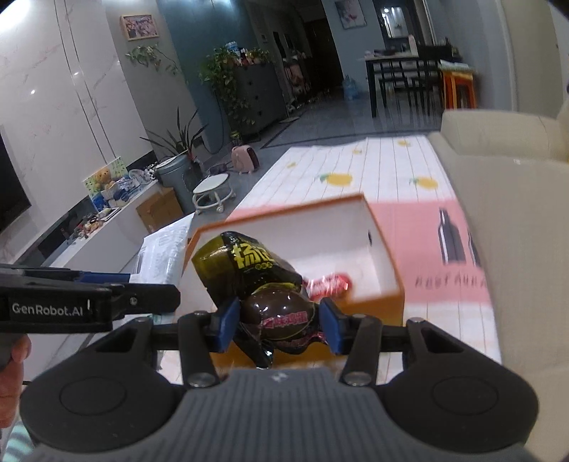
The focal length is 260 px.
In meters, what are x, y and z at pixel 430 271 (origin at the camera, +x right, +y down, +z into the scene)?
(0.238, 0.050, 0.374)

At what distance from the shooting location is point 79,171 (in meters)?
1.37

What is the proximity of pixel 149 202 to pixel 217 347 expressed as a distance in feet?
5.74

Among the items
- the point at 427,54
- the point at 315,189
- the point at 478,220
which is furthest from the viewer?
the point at 427,54

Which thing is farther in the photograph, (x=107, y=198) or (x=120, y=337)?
(x=107, y=198)

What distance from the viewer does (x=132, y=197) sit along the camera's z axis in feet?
5.26

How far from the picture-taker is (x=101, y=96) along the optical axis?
1.42m

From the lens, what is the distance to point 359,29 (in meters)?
3.38

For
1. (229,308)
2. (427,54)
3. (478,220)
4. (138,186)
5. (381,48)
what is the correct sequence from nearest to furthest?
(229,308)
(478,220)
(138,186)
(427,54)
(381,48)

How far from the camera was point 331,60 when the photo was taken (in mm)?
4468

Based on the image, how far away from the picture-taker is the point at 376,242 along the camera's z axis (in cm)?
35.9

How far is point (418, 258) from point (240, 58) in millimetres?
3348

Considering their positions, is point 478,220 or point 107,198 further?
point 107,198

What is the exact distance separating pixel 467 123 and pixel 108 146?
2.11 meters

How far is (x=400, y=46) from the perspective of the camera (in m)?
3.42

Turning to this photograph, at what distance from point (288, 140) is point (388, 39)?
318.3 cm

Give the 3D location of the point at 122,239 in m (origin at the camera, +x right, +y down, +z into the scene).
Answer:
(-1.007, -0.003, 1.493)

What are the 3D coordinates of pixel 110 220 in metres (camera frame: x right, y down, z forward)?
(-1.053, -0.119, 1.407)

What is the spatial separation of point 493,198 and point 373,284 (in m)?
0.39

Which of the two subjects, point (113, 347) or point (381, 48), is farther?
point (381, 48)

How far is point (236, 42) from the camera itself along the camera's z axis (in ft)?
9.51

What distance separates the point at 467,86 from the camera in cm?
165.4

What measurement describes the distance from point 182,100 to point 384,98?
8.462 feet
